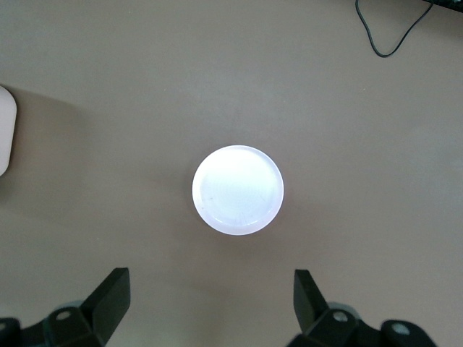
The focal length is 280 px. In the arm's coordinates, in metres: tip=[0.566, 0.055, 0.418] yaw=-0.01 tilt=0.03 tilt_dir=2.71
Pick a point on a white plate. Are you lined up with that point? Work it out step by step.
White plate: at (238, 189)
Where the gripper would land: (231, 182)
Offset right in the picture ≈ 0.015 m
Offset up in the picture ≈ -0.016 m
Picture right, in the arm's axes = (cos(yaw), sin(yaw)) = (cos(-0.01), sin(-0.01)) = (1.000, -0.010)
Picture up, in the arm's axes = (-sin(yaw), cos(yaw)) = (0.010, 1.000)
Move = offset right * picture right + offset up * picture up = 0.015 * (1.000, -0.010) + (-0.016) * (0.010, 1.000) = (0.015, -0.016) m
New position = tip + move = (0.566, 0.055) + (0.015, -0.016) = (0.581, 0.039) m
Length of the move = sqrt(0.015^2 + (-0.016)^2) = 0.022 m
Lined up (within 0.02 m)? 0.022 >= 0.02, so no
